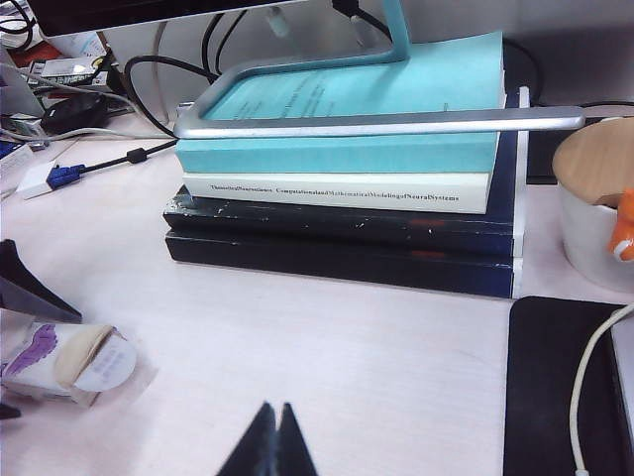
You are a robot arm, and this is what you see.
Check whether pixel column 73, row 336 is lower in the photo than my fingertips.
No.

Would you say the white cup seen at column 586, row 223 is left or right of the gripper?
Right.

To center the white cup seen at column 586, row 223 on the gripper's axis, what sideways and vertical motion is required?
6.5 inches right; 2.2 inches down.

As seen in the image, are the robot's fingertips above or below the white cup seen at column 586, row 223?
Below.

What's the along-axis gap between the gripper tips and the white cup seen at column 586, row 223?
7.1 inches.

